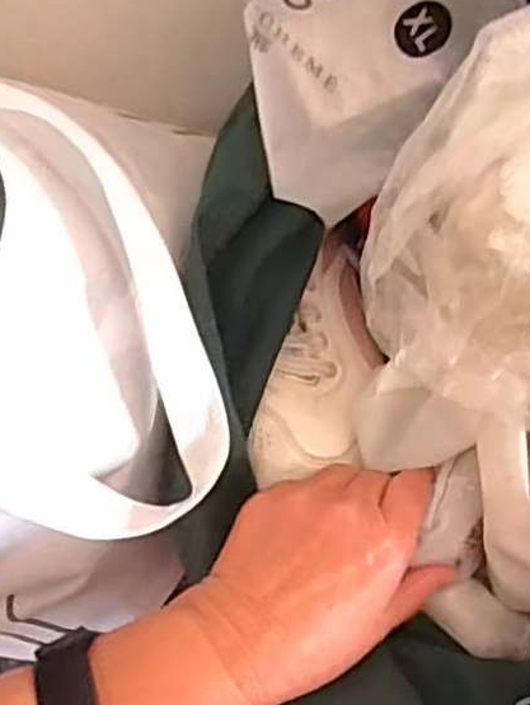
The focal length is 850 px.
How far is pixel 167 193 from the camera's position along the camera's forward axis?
16.99 inches

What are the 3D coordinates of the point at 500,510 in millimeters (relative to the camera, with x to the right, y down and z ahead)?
(99, 66, 347)

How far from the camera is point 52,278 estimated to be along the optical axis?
0.328 m

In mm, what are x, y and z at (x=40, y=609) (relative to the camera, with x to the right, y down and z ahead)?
(-110, 127, 419)

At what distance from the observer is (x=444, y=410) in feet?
1.231

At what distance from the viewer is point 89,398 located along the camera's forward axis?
0.353 m

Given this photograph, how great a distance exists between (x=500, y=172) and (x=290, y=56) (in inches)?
5.41

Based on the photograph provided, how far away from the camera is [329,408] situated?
43.1 centimetres

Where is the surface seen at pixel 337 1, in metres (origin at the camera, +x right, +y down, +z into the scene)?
(0.037, -0.163, 0.445)

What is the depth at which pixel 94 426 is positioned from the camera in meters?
0.356

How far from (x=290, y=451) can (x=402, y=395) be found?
0.058m

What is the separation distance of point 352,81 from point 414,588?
258 mm

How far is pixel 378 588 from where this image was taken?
1.101ft

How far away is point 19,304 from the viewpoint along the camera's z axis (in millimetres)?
319

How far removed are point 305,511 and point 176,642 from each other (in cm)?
7.3

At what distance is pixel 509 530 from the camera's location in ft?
1.154

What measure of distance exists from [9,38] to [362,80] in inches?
8.88
